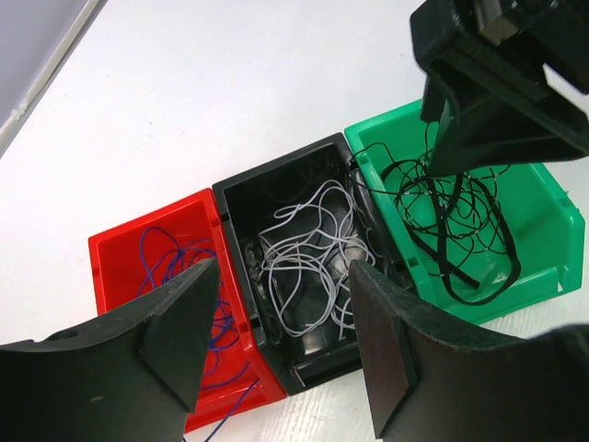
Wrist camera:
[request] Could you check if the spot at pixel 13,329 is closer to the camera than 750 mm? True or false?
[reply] true
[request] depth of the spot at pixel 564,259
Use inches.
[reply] 10.0 in
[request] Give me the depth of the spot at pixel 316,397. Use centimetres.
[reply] 30.8 cm
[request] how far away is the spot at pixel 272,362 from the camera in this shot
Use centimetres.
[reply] 26.2 cm
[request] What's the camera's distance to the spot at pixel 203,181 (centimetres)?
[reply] 40.2 cm
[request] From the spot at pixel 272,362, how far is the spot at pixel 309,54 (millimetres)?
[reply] 350 mm
